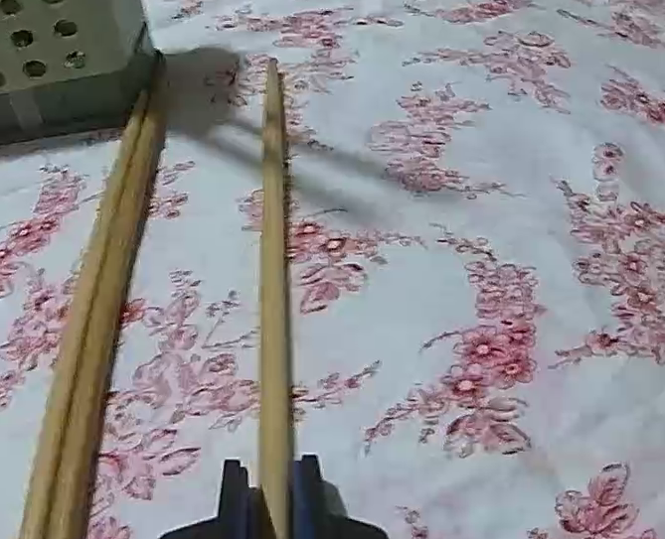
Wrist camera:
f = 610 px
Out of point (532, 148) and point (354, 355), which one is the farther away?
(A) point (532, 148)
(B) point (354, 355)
(A)
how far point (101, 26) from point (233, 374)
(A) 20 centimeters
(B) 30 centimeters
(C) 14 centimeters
(C)
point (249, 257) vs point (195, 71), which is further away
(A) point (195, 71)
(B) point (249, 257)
(A)
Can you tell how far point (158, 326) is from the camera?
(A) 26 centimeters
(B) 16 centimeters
(B)
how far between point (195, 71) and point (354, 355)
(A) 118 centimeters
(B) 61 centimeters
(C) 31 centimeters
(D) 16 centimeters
(D)
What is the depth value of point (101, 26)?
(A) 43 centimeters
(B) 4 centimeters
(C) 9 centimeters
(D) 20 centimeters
(D)
